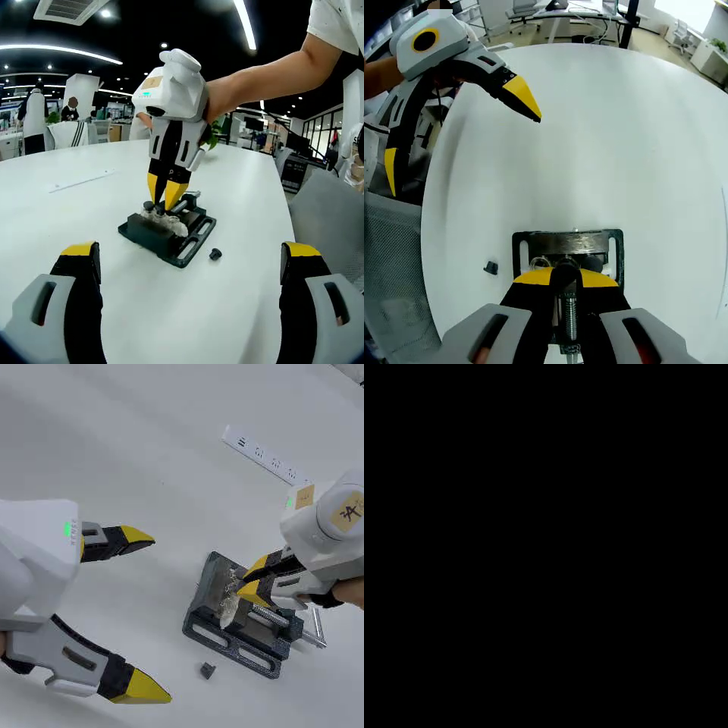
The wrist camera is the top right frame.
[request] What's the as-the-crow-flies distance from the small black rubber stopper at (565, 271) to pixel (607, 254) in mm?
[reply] about 51 millimetres
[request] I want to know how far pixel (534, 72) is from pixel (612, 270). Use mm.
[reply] about 392 millimetres
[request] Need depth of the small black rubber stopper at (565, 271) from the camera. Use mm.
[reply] about 110 millimetres
